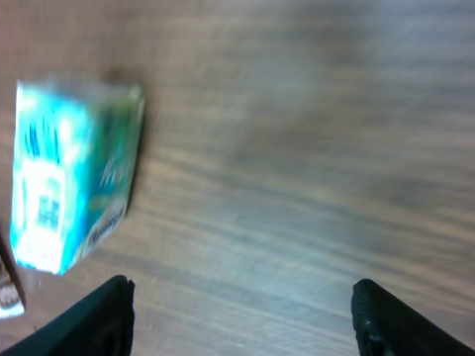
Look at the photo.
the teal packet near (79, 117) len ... 8.8 centimetres
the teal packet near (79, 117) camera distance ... 11.1 centimetres
